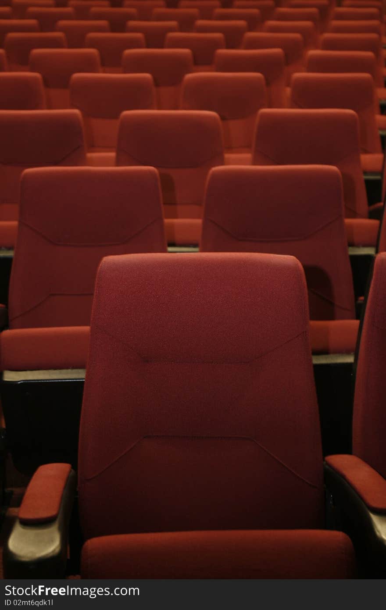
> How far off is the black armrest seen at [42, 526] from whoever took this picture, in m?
1.864
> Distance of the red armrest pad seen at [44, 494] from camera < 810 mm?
no
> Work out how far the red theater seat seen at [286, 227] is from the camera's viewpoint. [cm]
301.3
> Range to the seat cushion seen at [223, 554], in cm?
193.0
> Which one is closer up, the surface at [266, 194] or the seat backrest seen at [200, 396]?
seat backrest seen at [200, 396]
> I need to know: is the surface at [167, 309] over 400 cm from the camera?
no
